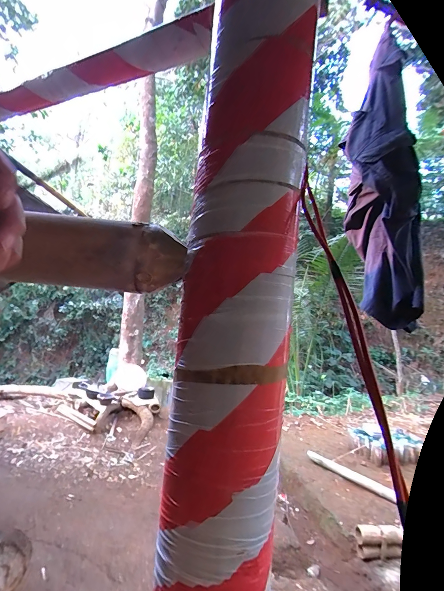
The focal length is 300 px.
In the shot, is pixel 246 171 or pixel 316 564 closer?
pixel 246 171

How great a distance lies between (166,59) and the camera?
0.481 metres

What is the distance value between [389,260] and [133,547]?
6.637ft

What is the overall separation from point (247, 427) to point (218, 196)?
214mm

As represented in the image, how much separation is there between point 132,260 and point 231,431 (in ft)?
0.590

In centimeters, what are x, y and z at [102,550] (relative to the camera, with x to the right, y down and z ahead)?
(-65.4, 139.6, 165.3)

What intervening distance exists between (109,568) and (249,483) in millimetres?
1880

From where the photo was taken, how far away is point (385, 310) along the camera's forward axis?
2.858 ft

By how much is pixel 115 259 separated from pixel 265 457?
22.8cm

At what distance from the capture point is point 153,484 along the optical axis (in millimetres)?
2317

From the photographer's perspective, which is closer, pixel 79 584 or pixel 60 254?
pixel 60 254

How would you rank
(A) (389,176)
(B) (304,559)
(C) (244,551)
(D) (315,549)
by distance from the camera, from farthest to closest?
(D) (315,549), (B) (304,559), (A) (389,176), (C) (244,551)

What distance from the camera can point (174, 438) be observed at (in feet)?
0.955

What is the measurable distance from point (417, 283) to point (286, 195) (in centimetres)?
70.5

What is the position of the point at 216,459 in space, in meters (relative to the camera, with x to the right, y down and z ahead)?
(-0.005, 0.140, 0.259)

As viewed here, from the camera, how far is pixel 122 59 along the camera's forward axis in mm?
526

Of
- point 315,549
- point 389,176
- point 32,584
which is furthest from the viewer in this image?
point 315,549

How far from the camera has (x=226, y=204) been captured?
0.950 feet

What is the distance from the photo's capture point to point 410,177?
0.743m

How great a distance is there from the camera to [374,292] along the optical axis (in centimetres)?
89.7

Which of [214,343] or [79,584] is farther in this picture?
[79,584]

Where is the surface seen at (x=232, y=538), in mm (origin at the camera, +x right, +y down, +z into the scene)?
(9, 207, 257)

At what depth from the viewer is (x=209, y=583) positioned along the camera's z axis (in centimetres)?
25.3
